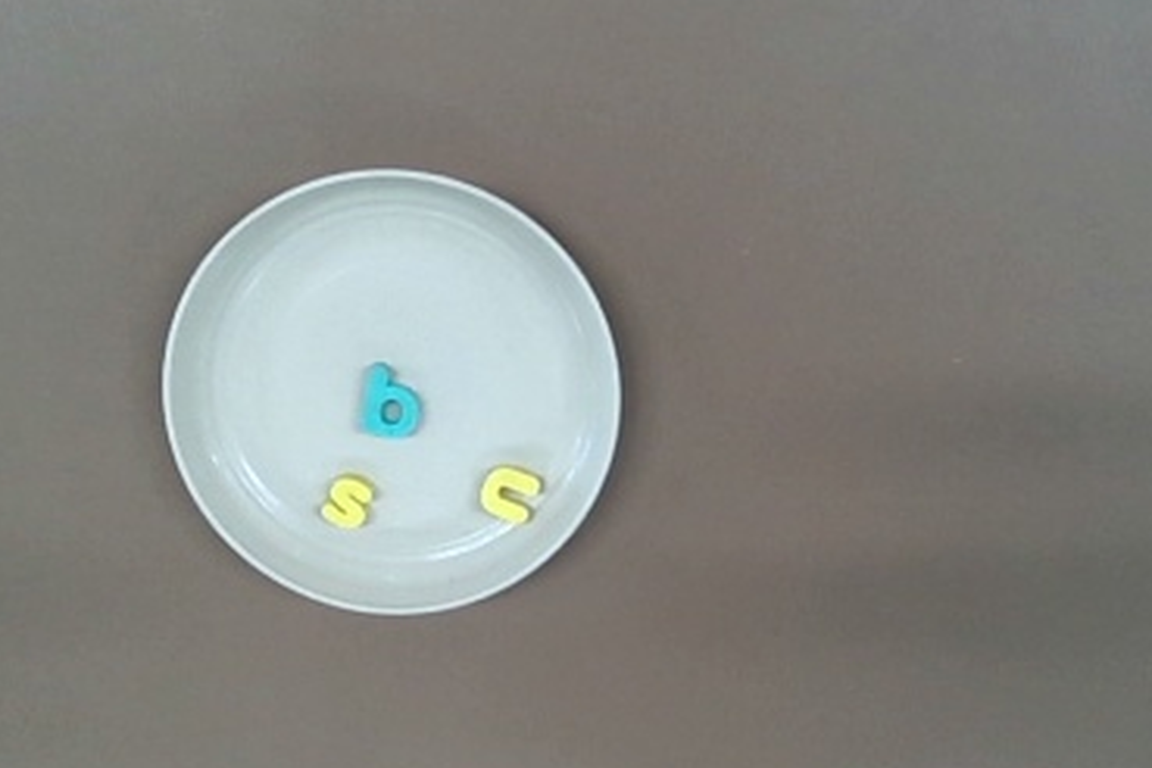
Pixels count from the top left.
how far away is the yellow letter @ (x=507, y=482) from the plate @ (x=388, y=357)
Options: 0.140 meters | 0.253 meters | 0.456 meters | 0.078 meters
0.078 meters
Tell me the width of the plate in the real world.
Options: 0.393 meters | 0.199 meters
0.199 meters
